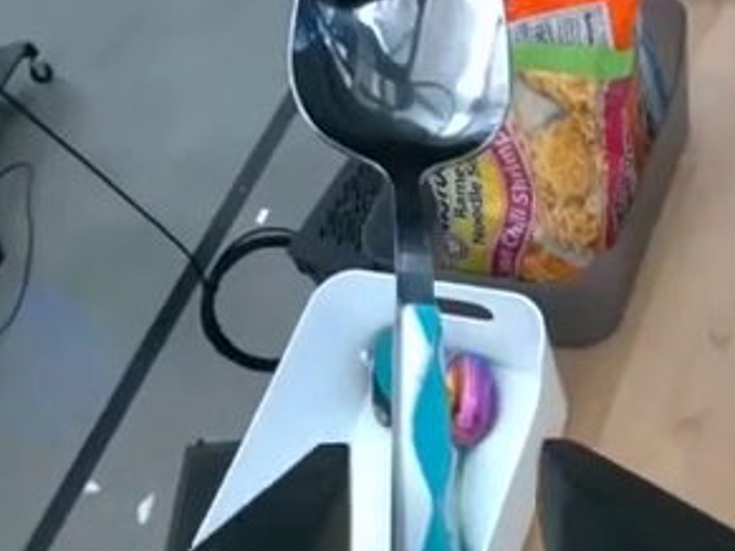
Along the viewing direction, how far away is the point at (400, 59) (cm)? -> 14.1 centimetres
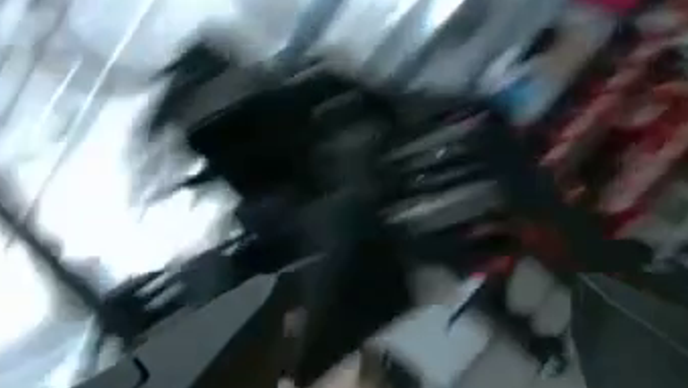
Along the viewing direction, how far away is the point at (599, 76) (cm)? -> 206.3 centimetres
